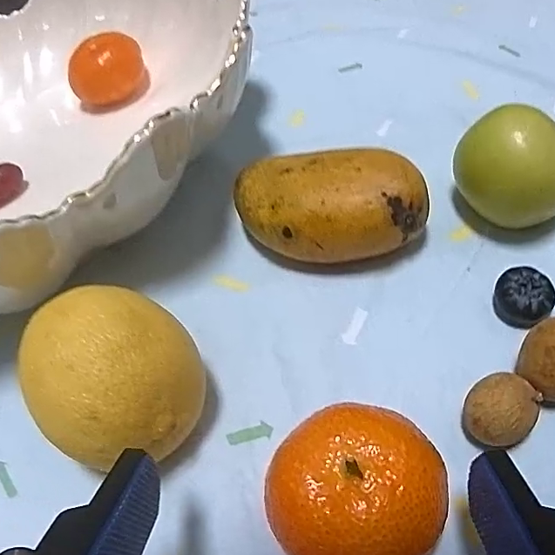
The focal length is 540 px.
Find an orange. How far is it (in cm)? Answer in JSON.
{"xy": [355, 493], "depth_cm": 11.6}
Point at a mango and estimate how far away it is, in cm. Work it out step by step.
Location: (332, 206)
Endpoints: (240, 219), (428, 196)
Size in the image = √((428 − 240)² + (219 − 196)²) = 189 px
True size ≈ 6.8 cm
Depth = focal length × true size / size in the image = 540 × 6.8 / 189 = 19.4 cm
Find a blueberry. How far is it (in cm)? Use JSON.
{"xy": [525, 295], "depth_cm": 17.0}
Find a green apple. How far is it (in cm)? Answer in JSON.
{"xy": [511, 165], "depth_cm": 17.5}
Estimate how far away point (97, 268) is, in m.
0.210
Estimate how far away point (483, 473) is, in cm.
10.6
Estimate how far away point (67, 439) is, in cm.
13.1
